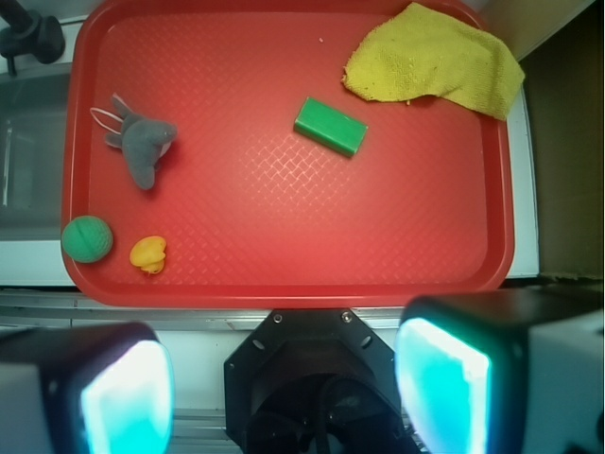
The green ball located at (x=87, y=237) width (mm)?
around 39 mm
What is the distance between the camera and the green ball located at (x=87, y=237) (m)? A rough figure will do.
around 0.25 m
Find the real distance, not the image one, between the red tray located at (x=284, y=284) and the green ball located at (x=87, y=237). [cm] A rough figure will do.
around 17 cm
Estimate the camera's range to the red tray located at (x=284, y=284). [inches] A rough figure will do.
around 11 in
